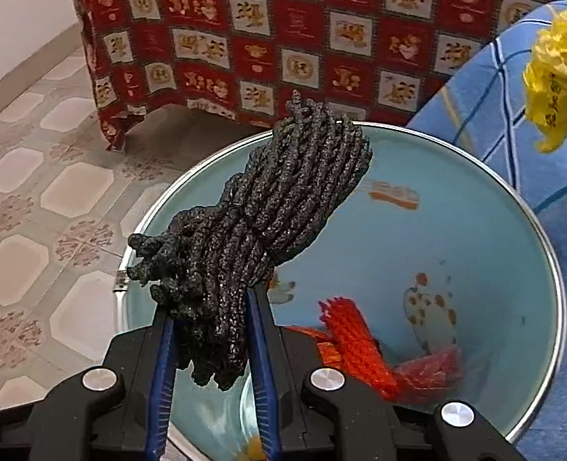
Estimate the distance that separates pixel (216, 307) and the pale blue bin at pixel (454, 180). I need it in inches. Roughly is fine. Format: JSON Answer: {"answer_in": 8}
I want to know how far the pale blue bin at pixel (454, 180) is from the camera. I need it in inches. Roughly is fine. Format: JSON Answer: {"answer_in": 10}
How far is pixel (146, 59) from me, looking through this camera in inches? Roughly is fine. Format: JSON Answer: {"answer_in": 36}
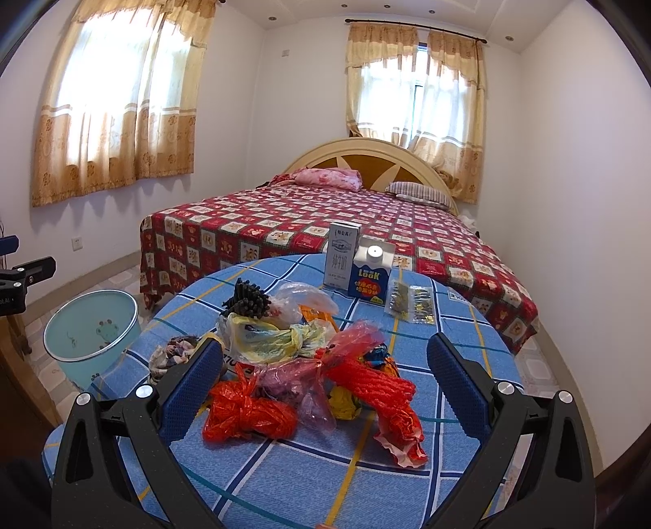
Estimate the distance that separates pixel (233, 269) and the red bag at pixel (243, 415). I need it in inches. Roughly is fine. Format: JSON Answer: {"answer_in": 15}
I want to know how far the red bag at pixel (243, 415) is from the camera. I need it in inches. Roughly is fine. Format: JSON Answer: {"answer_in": 7}
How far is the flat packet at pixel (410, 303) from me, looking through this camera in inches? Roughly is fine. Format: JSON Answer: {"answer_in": 18}
